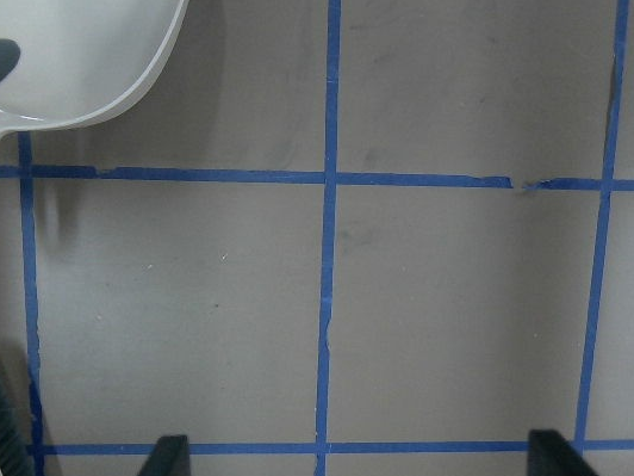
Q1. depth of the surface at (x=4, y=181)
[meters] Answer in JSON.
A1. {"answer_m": 0.442}

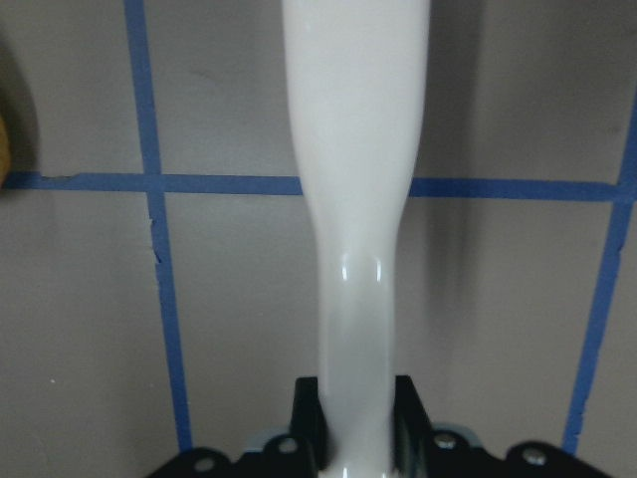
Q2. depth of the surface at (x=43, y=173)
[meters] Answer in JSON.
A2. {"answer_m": 0.247}

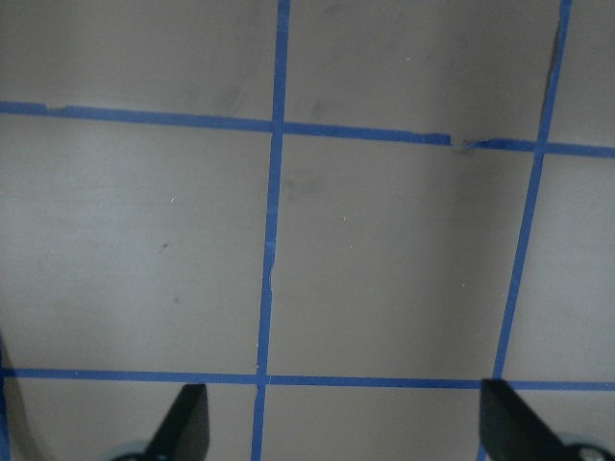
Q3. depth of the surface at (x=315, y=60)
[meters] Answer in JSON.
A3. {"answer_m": 0.371}

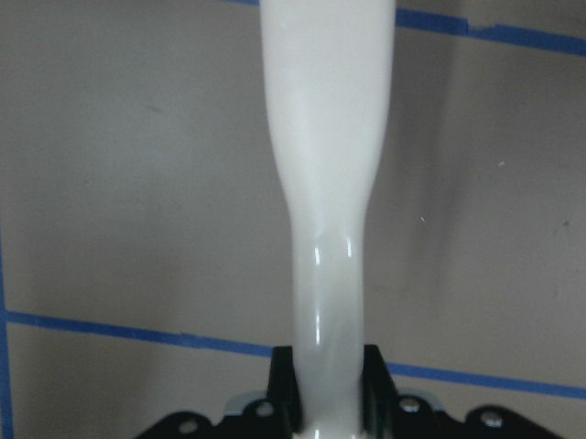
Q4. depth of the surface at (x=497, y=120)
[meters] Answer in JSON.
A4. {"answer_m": 0.268}

